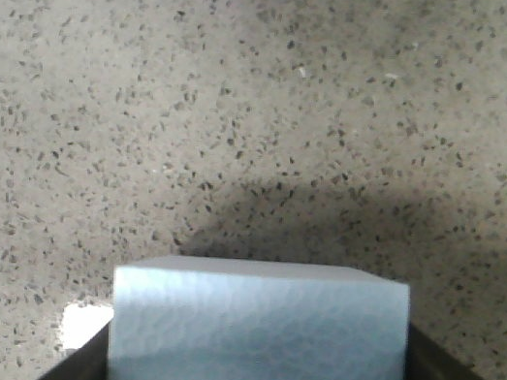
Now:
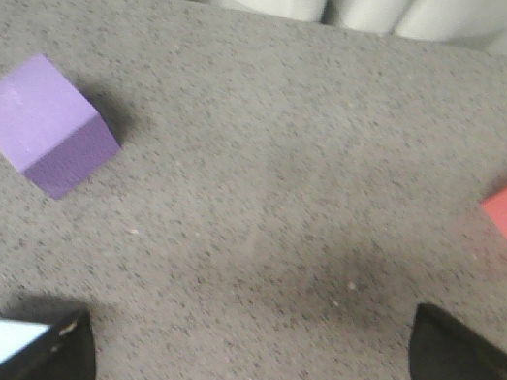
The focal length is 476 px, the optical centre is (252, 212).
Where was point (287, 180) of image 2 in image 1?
out of view
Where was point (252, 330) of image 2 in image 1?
out of view
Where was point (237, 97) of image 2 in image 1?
out of view
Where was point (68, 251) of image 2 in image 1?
[286, 100]
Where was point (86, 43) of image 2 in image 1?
out of view
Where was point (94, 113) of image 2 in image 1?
out of view
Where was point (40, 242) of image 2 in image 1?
[225, 88]
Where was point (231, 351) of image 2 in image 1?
out of view
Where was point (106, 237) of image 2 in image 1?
[361, 60]
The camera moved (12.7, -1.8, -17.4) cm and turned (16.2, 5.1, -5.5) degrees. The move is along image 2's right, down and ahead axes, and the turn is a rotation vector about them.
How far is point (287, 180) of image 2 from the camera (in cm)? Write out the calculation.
In image 1: out of view, so can't triangulate
Depth ≈ 35.7 cm
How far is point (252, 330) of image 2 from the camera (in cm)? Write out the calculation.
In image 1: out of view, so can't triangulate
Depth ≈ 32.7 cm
